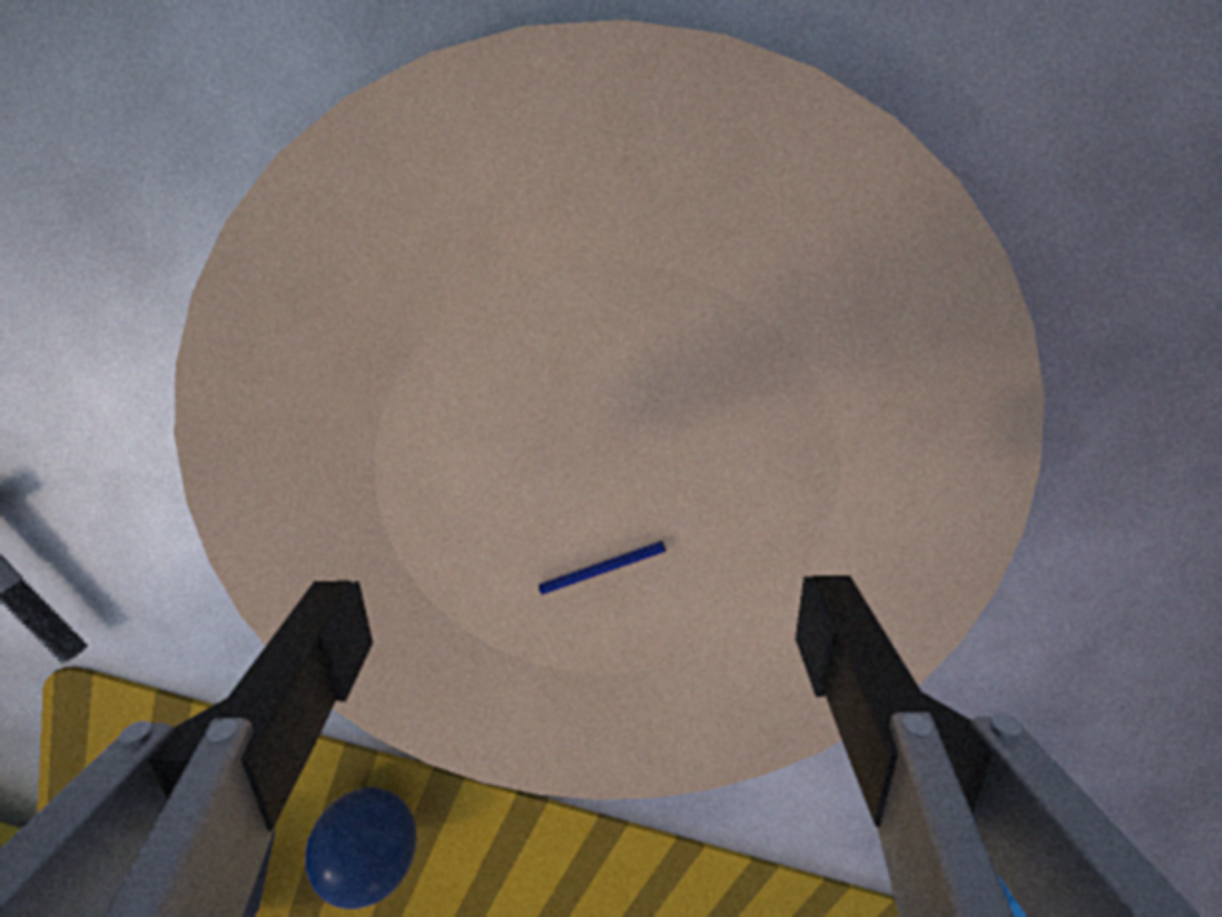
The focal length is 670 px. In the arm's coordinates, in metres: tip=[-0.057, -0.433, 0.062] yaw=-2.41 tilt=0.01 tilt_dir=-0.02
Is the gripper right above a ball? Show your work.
Ball: pixel (361, 847)
Spot straight below the gripper: (592, 482)
Error right in the picture ≈ -0.091 m
Error up in the picture ≈ -0.139 m
Picture right, in the arm's axes = (cos(yaw), sin(yaw)) = (cos(-2.41), sin(-2.41)) = (-0.744, -0.668)
Picture up, in the arm's axes = (-sin(yaw), cos(yaw)) = (0.668, -0.744)
Move = error right × picture right + error up × picture up = -0.091 × (-0.744, -0.668) + (-0.139) × (0.668, -0.744) = (-0.025, 0.164) m
Goal = tip + move = (-0.057, -0.433) + (-0.025, 0.164) = (-0.082, -0.269) m
Length of the move = √((-0.025)² + 0.164²) = 0.166 m
Lined up (within 0.02 m)? 0.166 ≥ 0.02, so no
